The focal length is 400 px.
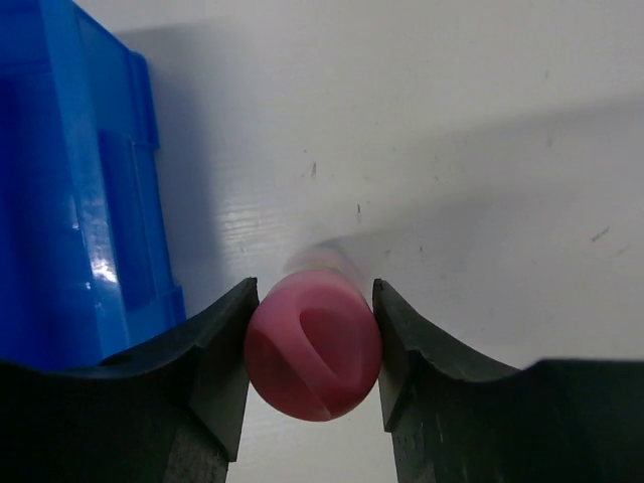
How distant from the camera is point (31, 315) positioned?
8.69 inches

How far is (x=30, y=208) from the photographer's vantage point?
0.735ft

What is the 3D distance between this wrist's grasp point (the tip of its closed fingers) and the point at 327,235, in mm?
87

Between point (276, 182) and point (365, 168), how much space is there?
0.053 m

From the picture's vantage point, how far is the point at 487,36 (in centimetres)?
22.7

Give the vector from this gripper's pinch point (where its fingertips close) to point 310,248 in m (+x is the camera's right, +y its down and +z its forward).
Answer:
(-0.006, -0.014, 0.085)

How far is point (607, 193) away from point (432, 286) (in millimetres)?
121

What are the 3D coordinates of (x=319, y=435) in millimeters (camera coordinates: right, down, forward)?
(-7, 122, 244)

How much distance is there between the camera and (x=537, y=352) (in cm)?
24.4

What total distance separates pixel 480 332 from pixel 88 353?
23.7cm

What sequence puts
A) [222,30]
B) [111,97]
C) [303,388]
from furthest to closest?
1. [222,30]
2. [111,97]
3. [303,388]

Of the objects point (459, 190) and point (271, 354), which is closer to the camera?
point (271, 354)

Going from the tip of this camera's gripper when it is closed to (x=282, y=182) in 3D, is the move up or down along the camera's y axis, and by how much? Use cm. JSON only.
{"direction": "up", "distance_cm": 5.2}

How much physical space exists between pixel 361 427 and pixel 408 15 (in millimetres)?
248

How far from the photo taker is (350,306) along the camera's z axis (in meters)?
0.114

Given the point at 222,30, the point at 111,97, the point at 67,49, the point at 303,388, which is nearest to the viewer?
the point at 303,388

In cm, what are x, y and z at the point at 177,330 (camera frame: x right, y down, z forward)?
(-3.7, 2.2, 9.4)

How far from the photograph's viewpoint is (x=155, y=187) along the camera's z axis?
220 millimetres

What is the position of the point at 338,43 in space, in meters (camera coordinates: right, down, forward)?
(0.004, -0.112, 0.225)

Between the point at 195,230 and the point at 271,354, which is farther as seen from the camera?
the point at 195,230

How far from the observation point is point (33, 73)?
0.214 m

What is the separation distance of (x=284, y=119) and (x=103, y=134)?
0.102 metres

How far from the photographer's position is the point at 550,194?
0.236 metres

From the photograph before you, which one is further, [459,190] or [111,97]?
[459,190]

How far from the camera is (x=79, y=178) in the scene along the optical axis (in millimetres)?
147

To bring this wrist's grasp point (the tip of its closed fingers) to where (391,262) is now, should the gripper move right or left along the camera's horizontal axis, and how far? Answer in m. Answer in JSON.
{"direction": "right", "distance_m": 0.042}

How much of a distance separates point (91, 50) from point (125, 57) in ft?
0.135
